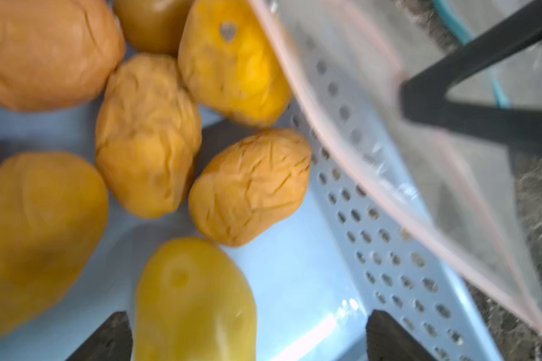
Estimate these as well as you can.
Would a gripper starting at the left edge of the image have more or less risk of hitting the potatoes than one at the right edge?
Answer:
More
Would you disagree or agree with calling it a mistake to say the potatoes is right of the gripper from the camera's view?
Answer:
Agree
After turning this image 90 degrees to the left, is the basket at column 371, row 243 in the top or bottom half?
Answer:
Top
